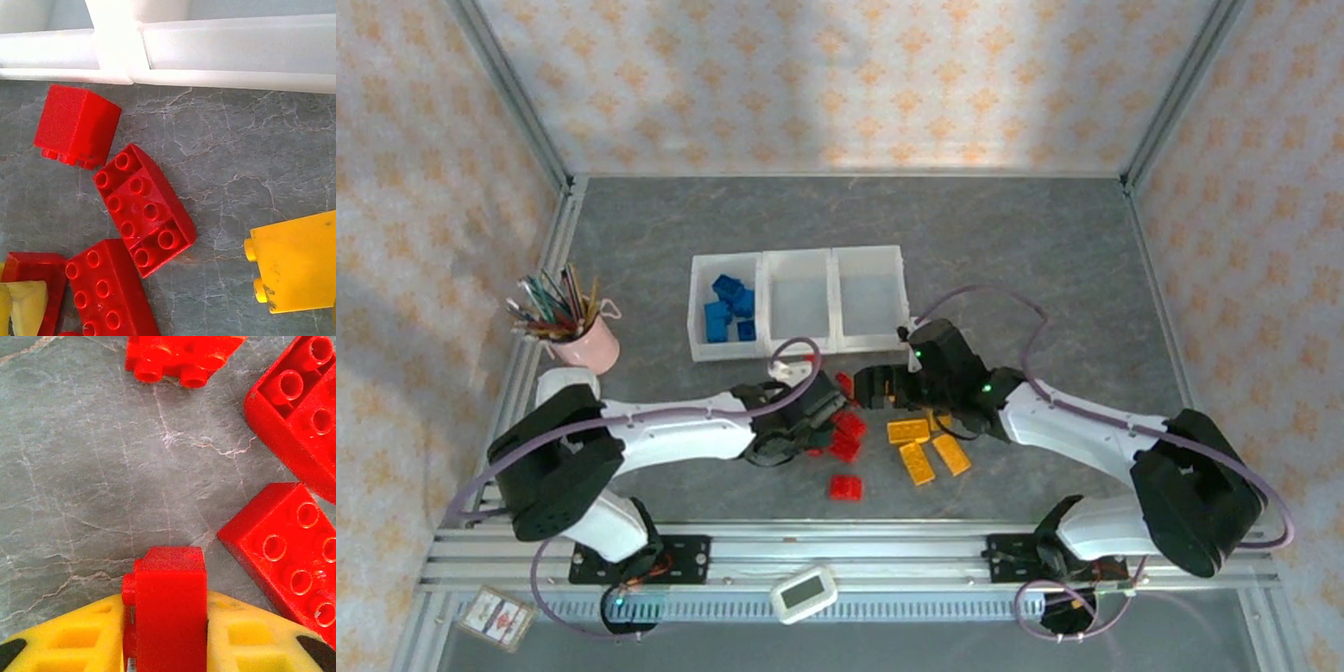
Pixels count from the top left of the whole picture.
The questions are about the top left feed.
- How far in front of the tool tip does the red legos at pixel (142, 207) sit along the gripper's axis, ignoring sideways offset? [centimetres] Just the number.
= 7.1
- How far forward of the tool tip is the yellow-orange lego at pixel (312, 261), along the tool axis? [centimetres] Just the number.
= 2.0
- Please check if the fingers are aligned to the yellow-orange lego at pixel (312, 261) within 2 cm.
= No
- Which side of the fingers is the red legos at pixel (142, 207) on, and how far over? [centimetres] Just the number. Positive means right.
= -1.5
